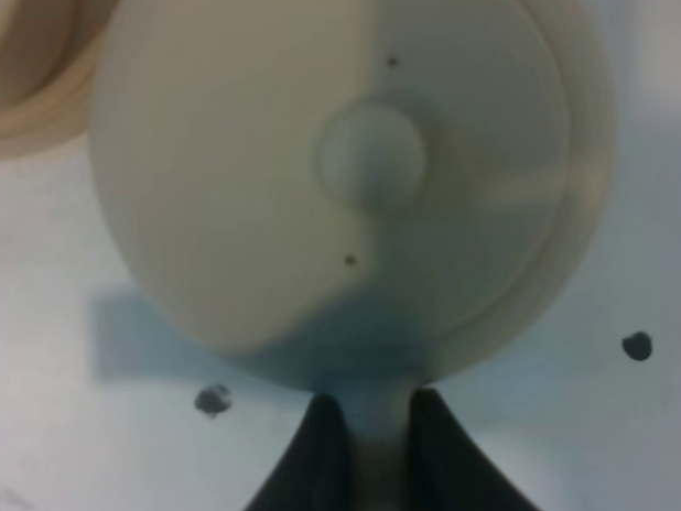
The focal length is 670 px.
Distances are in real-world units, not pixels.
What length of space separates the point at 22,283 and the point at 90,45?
0.176 feet

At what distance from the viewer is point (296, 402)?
0.163 m

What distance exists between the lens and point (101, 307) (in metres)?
0.153

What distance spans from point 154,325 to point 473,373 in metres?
0.078

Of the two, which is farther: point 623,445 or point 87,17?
point 623,445

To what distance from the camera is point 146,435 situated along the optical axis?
0.159 m

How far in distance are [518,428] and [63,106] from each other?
132 mm

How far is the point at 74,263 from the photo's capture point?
15.1 centimetres

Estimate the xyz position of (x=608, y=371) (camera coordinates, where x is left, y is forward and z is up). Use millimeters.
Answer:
(-70, 175, -30)

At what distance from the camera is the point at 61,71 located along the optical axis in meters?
0.138

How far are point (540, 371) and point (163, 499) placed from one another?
0.321 feet

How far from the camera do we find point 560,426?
0.575 ft

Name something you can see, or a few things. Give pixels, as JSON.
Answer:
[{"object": "handle", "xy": [376, 450]}, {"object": "wide saucer", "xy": [579, 119]}]

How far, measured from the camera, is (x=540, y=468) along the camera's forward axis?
176mm

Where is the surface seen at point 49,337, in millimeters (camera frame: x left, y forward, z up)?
(65, 152, -18)

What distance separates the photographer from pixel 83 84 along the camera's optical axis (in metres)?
0.141
